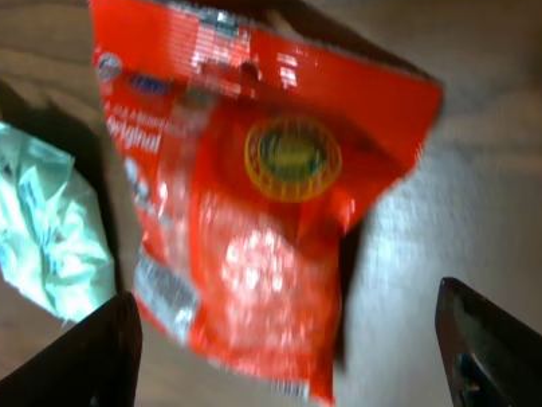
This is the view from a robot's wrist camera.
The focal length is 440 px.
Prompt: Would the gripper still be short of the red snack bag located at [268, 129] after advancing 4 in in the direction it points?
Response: No.

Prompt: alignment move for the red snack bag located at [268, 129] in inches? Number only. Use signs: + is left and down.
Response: [0.1, -1.0]

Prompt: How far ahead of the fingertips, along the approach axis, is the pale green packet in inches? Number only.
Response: 4.2

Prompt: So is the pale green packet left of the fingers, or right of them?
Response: left

